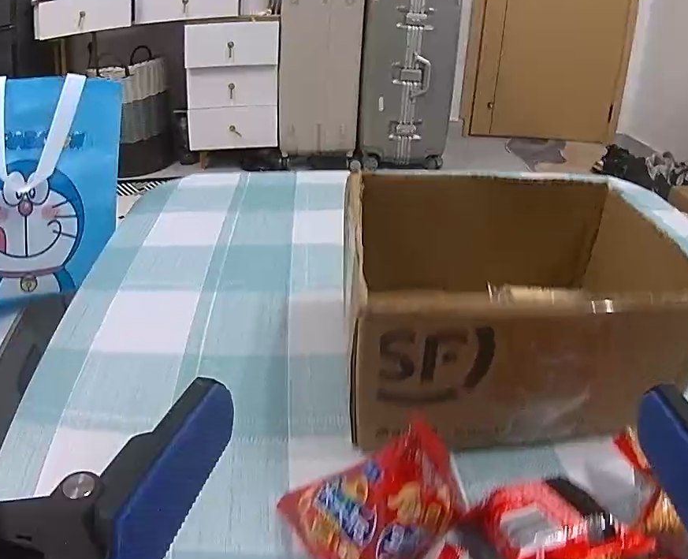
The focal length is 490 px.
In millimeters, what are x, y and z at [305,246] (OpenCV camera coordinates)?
(-46, -39, 577)

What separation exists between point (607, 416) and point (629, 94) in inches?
120.94

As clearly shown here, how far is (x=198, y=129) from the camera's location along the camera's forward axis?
224.9cm

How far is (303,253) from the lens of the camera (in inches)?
22.26

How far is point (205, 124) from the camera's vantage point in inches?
88.38

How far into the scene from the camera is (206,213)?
0.648m

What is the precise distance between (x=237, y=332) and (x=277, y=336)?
0.039m

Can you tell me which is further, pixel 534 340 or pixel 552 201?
pixel 552 201

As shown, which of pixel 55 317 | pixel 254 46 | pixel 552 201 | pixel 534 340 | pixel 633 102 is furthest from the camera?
pixel 633 102

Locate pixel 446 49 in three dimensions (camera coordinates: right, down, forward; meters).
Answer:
(0.493, -1.177, 2.248)

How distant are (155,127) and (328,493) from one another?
239.0cm

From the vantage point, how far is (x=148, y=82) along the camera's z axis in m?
2.127

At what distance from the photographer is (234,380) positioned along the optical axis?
39.1 centimetres

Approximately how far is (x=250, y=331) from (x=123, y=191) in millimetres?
2072

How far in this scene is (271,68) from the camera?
216.1 cm

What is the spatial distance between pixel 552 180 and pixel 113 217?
23.85 inches

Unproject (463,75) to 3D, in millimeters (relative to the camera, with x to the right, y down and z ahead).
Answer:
(668, -1186, 2582)

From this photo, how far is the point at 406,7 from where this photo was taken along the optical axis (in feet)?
6.964

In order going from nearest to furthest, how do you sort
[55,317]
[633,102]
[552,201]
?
[552,201], [55,317], [633,102]

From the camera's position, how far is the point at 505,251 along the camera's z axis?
44.4cm

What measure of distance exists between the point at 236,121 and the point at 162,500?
239.0cm

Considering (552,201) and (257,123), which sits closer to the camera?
(552,201)

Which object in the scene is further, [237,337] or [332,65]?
[332,65]
